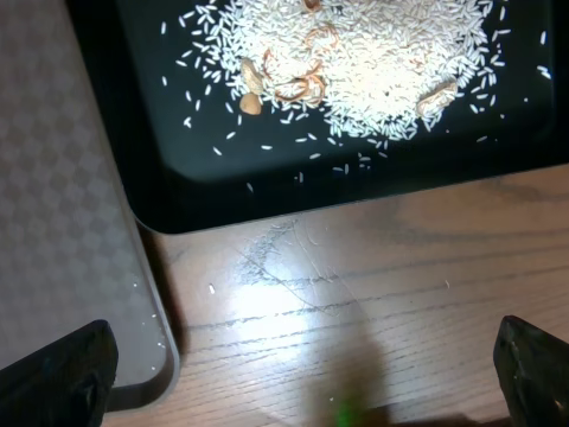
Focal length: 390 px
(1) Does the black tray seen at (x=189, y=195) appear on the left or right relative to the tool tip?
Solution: Left.
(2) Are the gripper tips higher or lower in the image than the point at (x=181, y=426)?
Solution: Higher.
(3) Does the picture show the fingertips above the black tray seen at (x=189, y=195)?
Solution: No.
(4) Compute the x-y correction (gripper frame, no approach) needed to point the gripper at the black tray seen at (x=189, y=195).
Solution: Left by 0.074 m, then down by 0.026 m.
